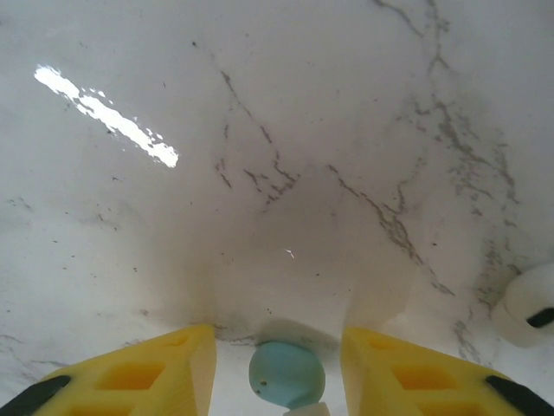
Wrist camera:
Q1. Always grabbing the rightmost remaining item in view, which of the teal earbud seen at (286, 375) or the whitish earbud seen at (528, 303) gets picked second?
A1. The teal earbud

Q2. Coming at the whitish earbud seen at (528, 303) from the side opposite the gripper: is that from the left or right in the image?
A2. Right

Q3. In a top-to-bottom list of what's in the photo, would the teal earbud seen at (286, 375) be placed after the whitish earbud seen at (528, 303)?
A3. Yes

